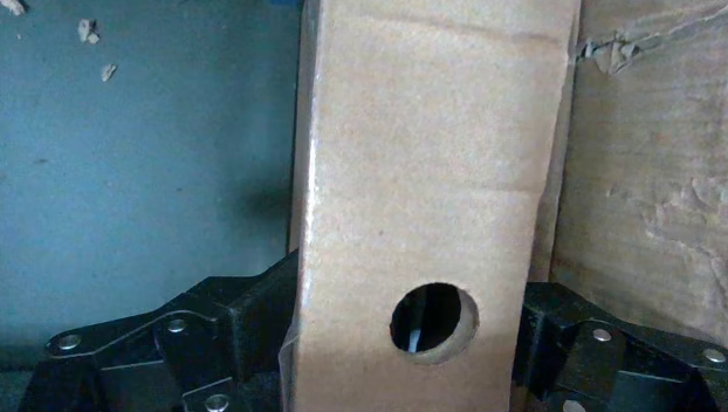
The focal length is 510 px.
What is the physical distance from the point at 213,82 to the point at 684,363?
20.9 cm

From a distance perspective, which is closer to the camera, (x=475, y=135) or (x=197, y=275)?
(x=475, y=135)

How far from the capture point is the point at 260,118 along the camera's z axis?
245 mm

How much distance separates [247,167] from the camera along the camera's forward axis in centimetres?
24.8

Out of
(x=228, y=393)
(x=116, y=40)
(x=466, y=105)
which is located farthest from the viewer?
(x=116, y=40)

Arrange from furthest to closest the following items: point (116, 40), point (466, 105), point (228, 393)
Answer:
point (116, 40) > point (466, 105) > point (228, 393)

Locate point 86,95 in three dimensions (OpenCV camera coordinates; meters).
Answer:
(-0.123, -0.049, 0.224)

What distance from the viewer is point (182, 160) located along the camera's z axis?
0.24m

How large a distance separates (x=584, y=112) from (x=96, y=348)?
134 millimetres

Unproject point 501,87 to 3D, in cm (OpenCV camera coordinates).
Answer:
(2.9, -2.5, 11.2)

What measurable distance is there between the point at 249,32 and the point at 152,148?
0.227 feet

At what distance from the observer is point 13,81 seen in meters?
0.22

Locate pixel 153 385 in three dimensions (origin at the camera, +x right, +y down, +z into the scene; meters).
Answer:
(-0.042, 0.036, 0.099)

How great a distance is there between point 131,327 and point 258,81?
0.523 ft

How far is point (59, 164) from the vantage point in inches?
8.89

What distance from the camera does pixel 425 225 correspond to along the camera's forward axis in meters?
0.11

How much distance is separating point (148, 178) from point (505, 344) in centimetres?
18.4

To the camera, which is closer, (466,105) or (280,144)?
(466,105)

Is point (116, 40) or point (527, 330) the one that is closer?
point (527, 330)

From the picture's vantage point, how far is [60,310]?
23.4cm

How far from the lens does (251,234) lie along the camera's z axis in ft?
0.83

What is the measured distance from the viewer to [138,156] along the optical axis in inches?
9.20

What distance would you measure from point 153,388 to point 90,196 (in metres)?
0.16
